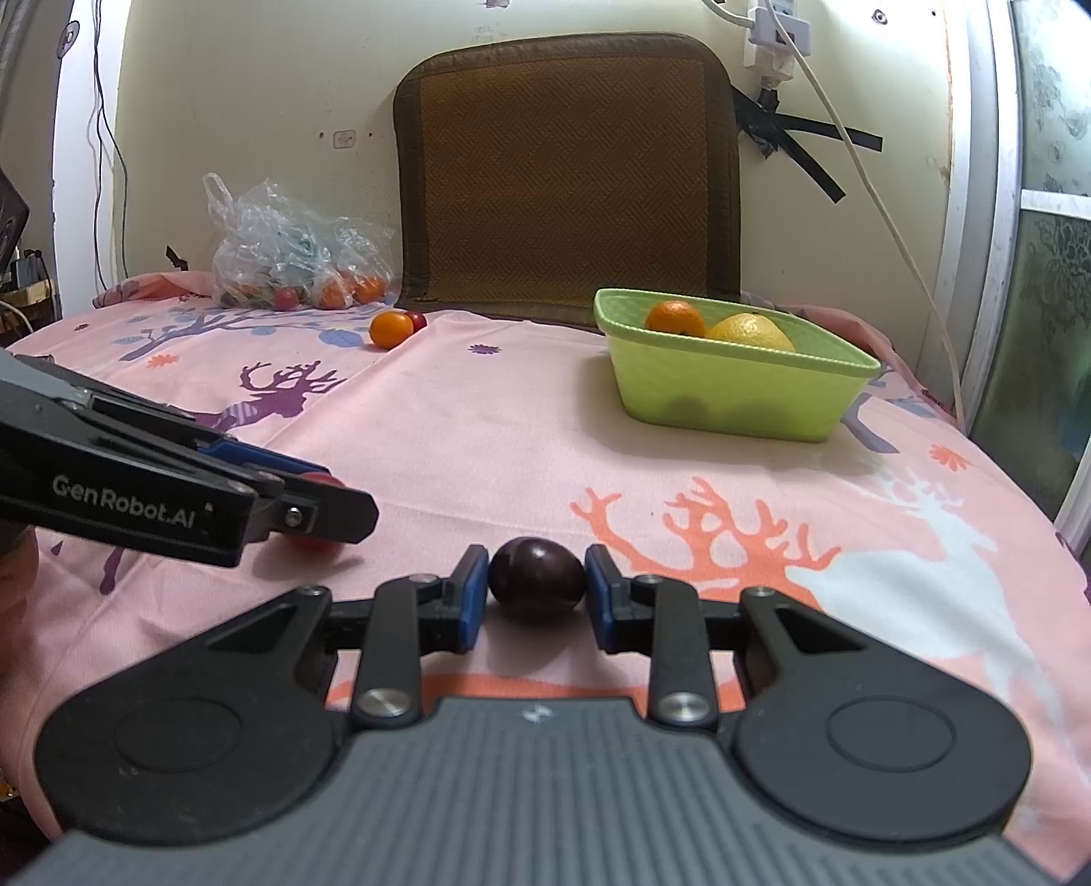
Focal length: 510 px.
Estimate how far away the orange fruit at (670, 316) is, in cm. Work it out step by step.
Physical size ≈ 3.2 cm
Endpoints: (648, 313), (703, 321)
Size in pixels = √((703 - 648)² + (321 - 313)²) = 56 px
Distance from the camera = focal length × physical size / size in pixels = 510 × 3.2 / 56 = 29.1 cm
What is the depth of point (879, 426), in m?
0.287
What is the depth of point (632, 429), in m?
0.263
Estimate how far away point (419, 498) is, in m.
0.198
